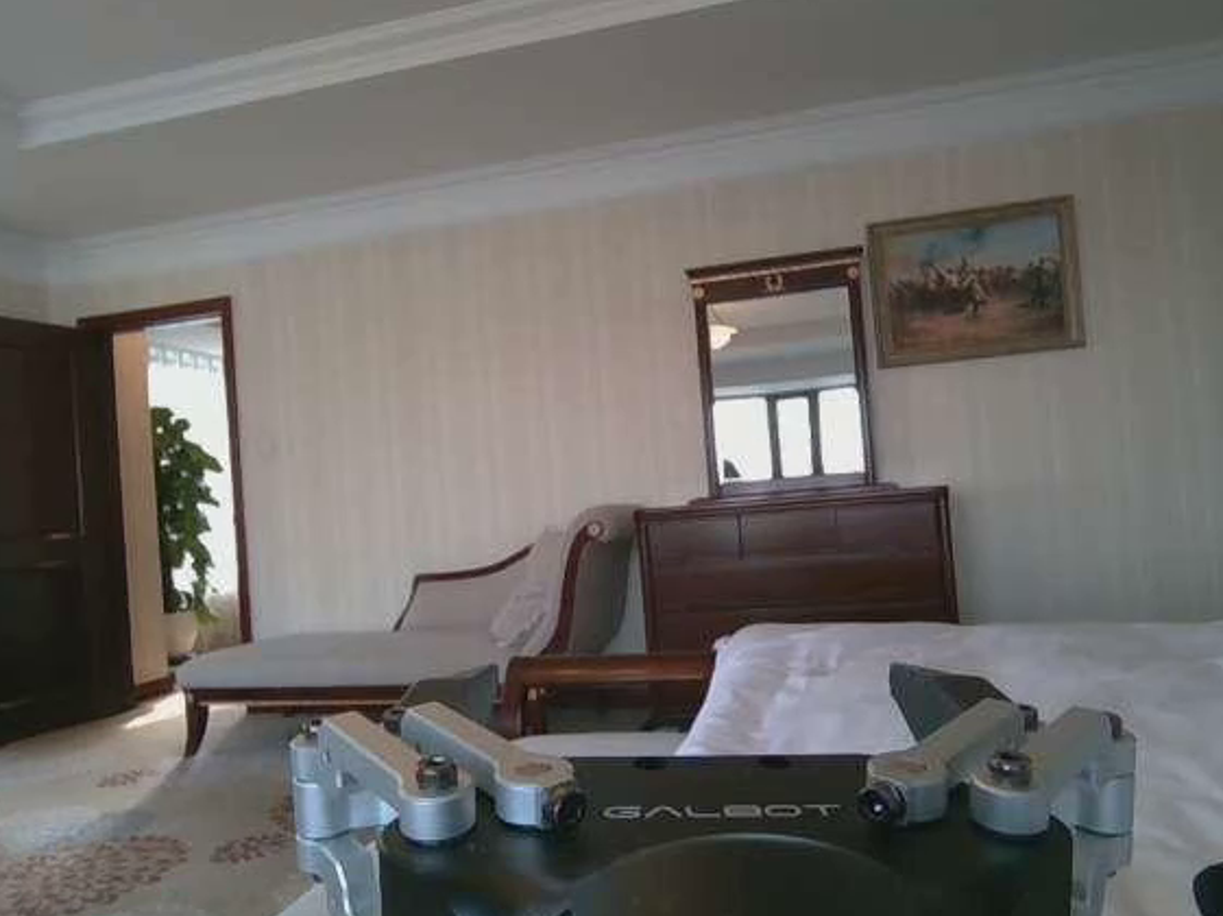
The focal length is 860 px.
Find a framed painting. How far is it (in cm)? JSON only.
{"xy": [982, 282], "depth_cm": 341.1}
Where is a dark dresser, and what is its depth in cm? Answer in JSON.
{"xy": [860, 555], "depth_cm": 307.4}
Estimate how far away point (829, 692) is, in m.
1.142
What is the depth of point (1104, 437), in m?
3.322
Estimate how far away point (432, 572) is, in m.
3.932
